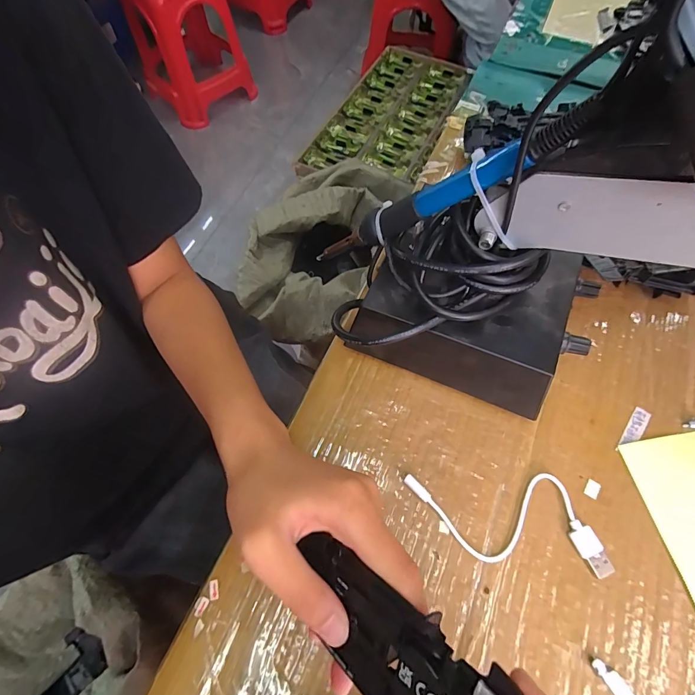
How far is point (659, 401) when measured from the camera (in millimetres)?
269

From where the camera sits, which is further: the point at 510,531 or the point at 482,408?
the point at 482,408

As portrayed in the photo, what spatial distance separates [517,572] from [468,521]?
0.124 ft

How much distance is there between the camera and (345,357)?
287 mm

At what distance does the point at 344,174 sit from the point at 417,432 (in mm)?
755

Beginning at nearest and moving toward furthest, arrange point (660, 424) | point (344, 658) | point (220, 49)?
point (344, 658) → point (660, 424) → point (220, 49)

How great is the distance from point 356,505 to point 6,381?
0.800 feet

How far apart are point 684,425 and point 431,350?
7.28 inches

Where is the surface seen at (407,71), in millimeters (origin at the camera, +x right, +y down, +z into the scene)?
(196, -905, 1255)

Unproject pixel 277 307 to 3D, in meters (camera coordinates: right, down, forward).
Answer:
(-0.136, -0.076, 0.738)

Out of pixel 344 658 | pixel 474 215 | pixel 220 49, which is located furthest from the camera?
pixel 220 49

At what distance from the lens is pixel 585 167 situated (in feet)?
0.52

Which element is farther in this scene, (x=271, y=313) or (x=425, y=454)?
(x=271, y=313)

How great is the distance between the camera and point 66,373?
272 mm

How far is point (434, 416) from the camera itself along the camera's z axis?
0.866 feet

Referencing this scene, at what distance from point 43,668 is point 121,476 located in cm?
46.0

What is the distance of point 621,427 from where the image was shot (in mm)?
261

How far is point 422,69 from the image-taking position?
4.080 ft

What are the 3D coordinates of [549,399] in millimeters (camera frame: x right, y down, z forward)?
(143, 37, 269)

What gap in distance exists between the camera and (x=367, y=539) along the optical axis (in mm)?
166

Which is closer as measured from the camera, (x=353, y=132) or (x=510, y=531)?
(x=510, y=531)

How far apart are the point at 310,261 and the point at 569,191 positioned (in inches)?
32.58

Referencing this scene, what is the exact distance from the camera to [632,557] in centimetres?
22.7
